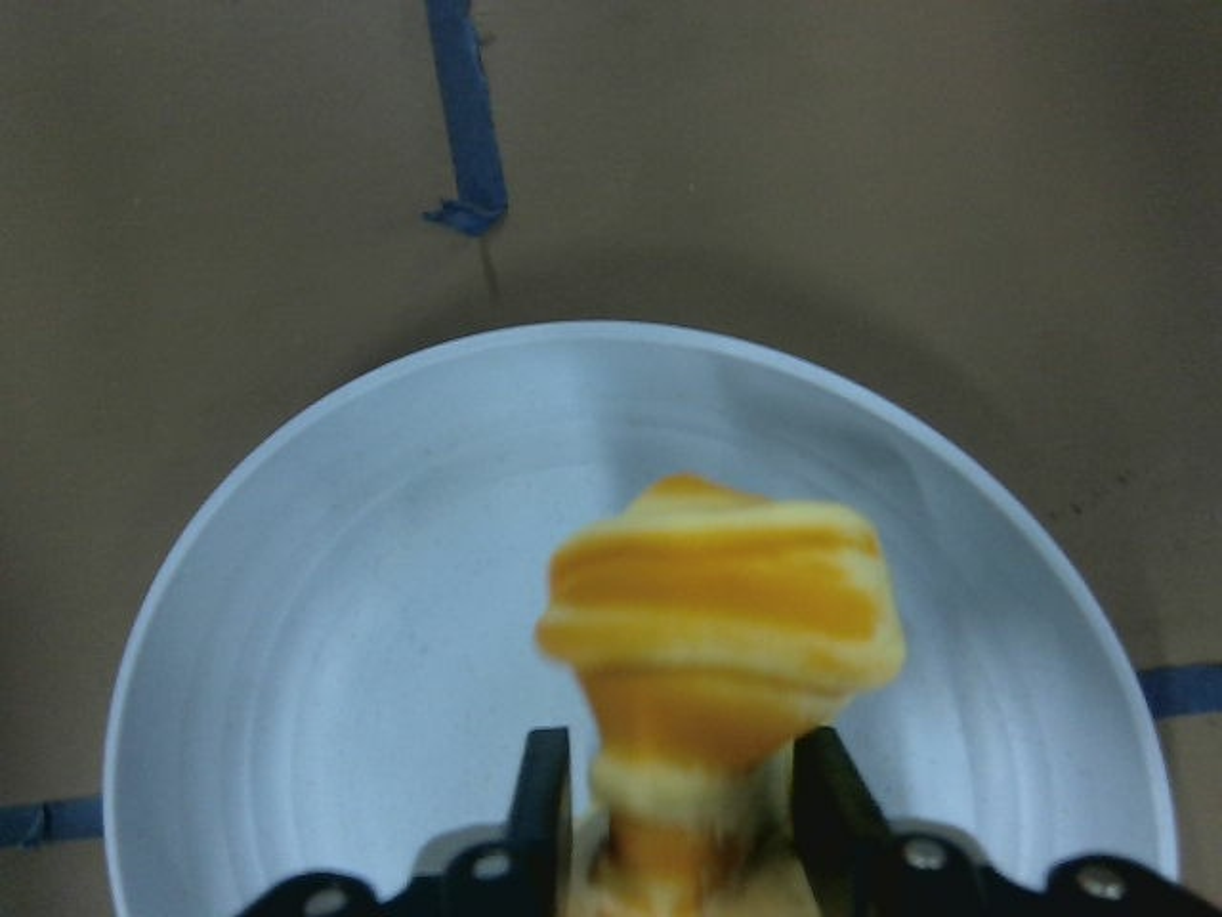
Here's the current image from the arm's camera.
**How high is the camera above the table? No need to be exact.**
18 cm

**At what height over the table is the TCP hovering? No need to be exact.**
3 cm

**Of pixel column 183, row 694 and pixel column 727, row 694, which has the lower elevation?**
pixel column 183, row 694

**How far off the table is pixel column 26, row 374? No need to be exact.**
0 cm

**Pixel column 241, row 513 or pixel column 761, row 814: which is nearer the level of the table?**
pixel column 241, row 513

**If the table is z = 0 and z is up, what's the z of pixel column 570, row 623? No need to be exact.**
5 cm

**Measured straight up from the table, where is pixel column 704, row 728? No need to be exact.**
5 cm

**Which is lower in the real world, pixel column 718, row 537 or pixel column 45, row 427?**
pixel column 45, row 427

